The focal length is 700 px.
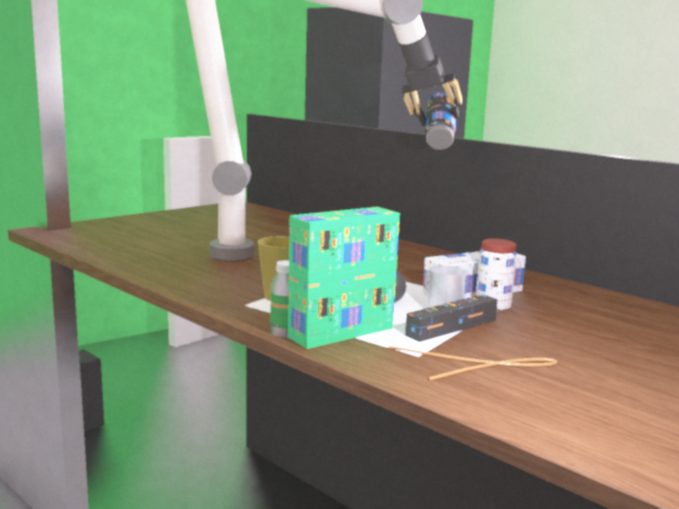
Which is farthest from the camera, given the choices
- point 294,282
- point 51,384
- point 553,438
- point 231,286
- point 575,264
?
point 51,384

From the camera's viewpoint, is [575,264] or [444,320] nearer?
[444,320]

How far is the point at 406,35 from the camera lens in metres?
1.424

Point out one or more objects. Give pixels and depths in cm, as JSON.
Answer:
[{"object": "box", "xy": [450, 317], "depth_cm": 119.8}, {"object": "jar", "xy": [440, 121], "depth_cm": 153.4}]

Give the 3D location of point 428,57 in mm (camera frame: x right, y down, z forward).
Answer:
(187, -412, 1463)

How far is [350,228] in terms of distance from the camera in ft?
3.670

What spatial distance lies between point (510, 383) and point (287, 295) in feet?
1.252

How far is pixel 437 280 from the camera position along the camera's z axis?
4.178ft

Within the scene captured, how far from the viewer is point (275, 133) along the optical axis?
2.229m

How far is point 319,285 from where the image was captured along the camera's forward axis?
3.640ft

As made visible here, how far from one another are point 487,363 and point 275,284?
363 millimetres

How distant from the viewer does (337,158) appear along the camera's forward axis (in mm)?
2054

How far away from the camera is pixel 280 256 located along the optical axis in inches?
51.54

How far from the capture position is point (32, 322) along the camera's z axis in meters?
1.997

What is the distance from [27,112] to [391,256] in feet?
3.691

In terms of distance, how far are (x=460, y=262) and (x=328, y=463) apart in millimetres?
1164

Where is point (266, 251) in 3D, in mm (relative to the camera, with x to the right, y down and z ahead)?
(-135, -5, 1316)

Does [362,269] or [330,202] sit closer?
[362,269]
